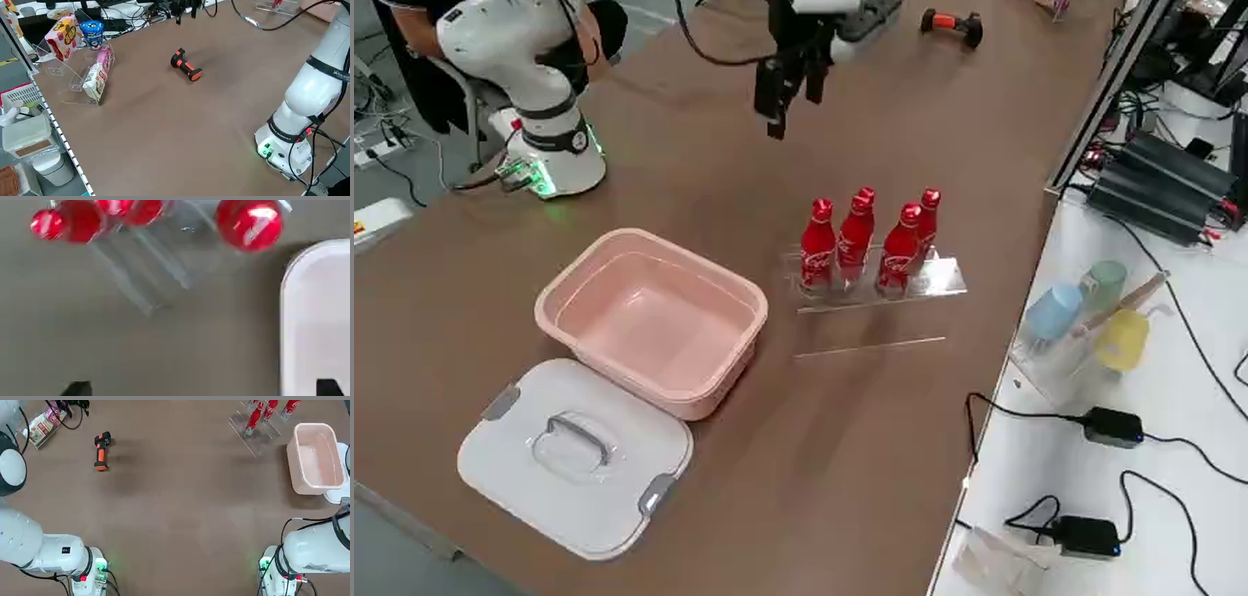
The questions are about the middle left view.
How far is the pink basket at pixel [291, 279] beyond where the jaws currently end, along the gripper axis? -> ~264 mm.
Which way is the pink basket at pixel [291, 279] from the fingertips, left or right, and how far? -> 77 mm right.
